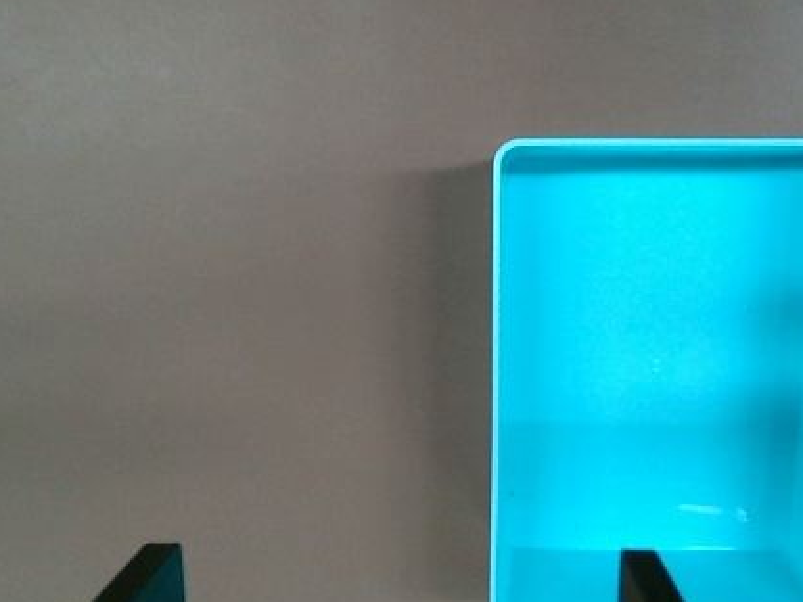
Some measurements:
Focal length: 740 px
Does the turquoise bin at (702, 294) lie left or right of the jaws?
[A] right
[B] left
A
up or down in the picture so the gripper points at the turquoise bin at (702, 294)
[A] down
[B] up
B
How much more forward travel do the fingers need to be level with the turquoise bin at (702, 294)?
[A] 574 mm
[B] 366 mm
B
